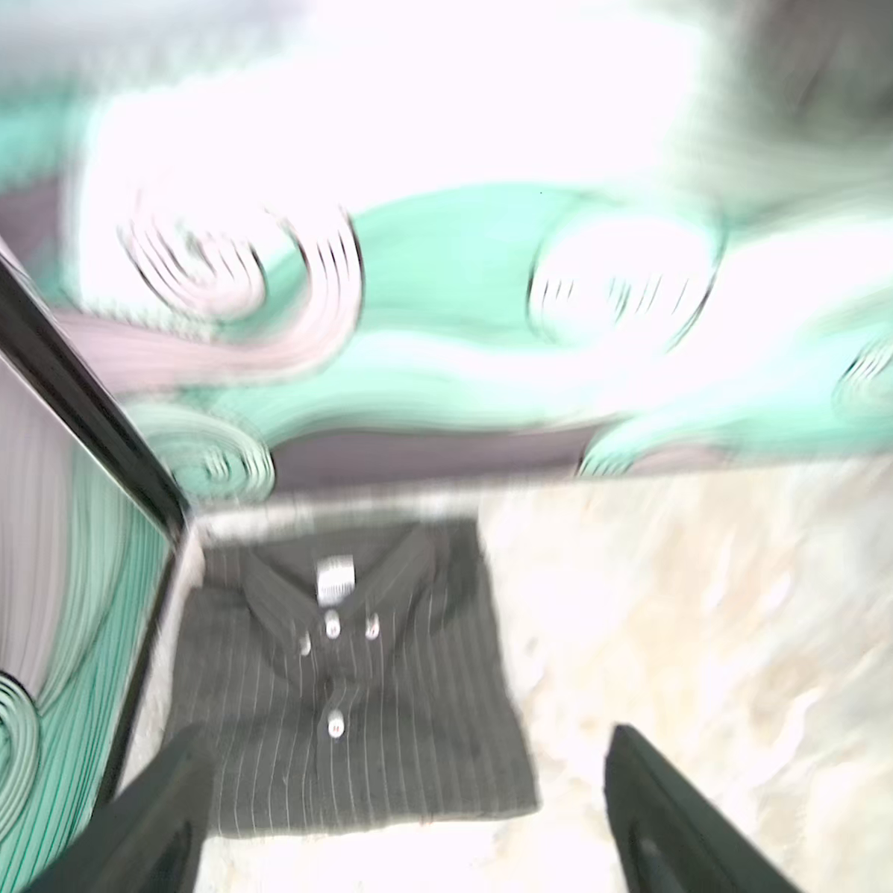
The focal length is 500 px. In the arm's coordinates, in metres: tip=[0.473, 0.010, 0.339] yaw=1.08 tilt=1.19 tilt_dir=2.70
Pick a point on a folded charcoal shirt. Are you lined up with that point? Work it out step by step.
Folded charcoal shirt: pixel (355, 671)
Spot straight below the gripper: (461, 880)
Error right in the picture: about -0.075 m
Error up in the picture: about 0.125 m
Picture right, in the arm's axes = (cos(yaw), sin(yaw)) = (cos(1.08), sin(1.08)) = (0.471, 0.882)
Picture up, in the arm's axes = (-sin(yaw), cos(yaw)) = (-0.882, 0.471)
Move = error right * picture right + error up * picture up = -0.075 * (0.471, 0.882) + 0.125 * (-0.882, 0.471) = (-0.146, -0.007) m
Goal = tip + move = (0.473, 0.010) + (-0.146, -0.007) = (0.327, 0.003) m
Length of the move = sqrt((-0.146)^2 + (-0.007)^2) = 0.146 m
Lined up (within 0.02 m)? 0.146 >= 0.02, so no
